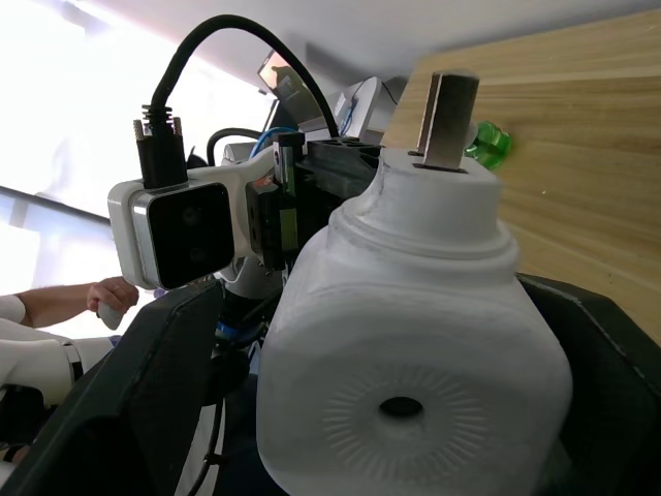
Q: Guess how far the surface at (x=82, y=343) is from the lens. Report lengths in cm.
A: The surface at (x=82, y=343) sits about 34.8 cm away.
Q: Nearer to camera: the surface at (x=465, y=54), or the surface at (x=383, y=474)?
A: The surface at (x=383, y=474) is closer to the camera.
Q: camera to the surface at (x=467, y=266) distance pls
Report lengths in cm.
A: That's 6.7 cm.
Q: Which object has the greater depth, the surface at (x=460, y=288) or the surface at (x=40, y=309)?
A: the surface at (x=40, y=309)
Q: Is the surface at (x=443, y=401) nearer than 20 cm to the camera or not?
A: yes
Q: Checking: how far is the surface at (x=82, y=343) from the surface at (x=40, y=309), in cm?
A: It's about 67.0 cm.
Q: The surface at (x=460, y=288) from the surface at (x=383, y=474), distance, in cm?
A: About 4.2 cm apart.
